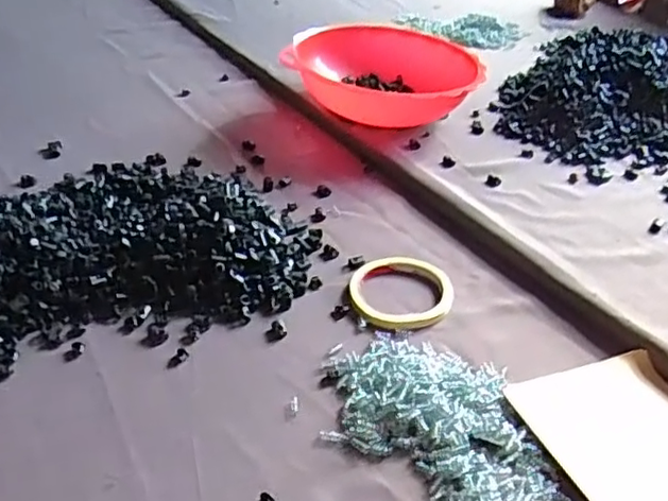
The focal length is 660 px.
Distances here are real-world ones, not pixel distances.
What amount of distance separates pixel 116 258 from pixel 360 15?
2.908ft

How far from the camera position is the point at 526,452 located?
0.464 m

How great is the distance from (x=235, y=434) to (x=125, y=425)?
7.6cm

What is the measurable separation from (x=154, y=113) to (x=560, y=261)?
0.551 meters

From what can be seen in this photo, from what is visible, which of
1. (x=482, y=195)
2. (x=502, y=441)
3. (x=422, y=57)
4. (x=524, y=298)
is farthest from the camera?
(x=422, y=57)

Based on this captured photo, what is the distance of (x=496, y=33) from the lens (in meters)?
1.230

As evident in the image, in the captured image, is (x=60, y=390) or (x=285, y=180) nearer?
(x=60, y=390)

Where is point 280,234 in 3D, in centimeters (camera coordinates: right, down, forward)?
(-5.2, -1.6, 64.1)

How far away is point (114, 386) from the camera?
481 millimetres

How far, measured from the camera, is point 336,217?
69.9 cm

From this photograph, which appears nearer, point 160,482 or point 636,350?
point 160,482

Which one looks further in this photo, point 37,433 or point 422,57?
point 422,57

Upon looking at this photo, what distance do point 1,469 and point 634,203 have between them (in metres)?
0.685

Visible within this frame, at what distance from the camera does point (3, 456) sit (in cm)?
42.8

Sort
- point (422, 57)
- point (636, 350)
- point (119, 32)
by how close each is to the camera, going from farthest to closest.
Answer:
point (119, 32) → point (422, 57) → point (636, 350)

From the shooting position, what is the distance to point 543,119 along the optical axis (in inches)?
35.12

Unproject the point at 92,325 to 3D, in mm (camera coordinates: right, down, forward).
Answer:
(-194, 60, 531)

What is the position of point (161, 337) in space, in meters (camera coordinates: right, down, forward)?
(-0.138, 0.069, 0.528)

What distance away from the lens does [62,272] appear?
0.551 metres

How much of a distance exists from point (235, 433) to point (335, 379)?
0.089m

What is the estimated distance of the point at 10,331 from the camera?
510 mm

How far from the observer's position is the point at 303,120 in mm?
883

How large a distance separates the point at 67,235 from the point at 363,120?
411mm
